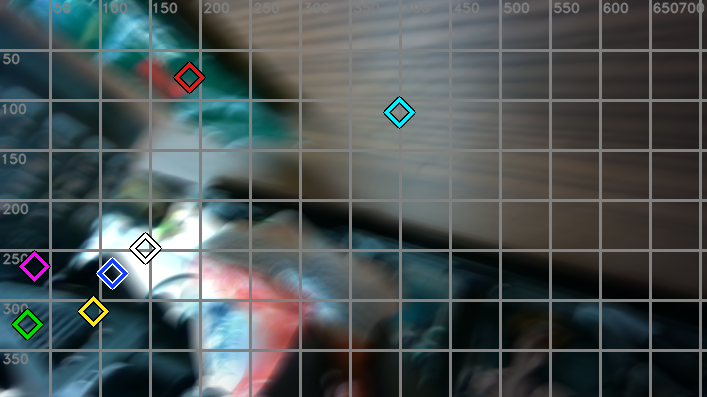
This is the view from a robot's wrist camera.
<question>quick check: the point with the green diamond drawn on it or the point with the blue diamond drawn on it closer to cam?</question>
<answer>the point with the green diamond drawn on it</answer>
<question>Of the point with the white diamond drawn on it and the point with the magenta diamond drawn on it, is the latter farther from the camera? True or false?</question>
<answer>false</answer>
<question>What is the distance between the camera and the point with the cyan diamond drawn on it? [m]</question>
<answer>0.179 m</answer>
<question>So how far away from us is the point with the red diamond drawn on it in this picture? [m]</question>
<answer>0.206 m</answer>
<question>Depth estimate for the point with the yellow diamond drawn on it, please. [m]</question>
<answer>0.221 m</answer>
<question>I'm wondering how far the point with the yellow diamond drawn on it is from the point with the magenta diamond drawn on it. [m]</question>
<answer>0.113 m</answer>
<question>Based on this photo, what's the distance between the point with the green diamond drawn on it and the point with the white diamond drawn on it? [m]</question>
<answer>2.483 m</answer>
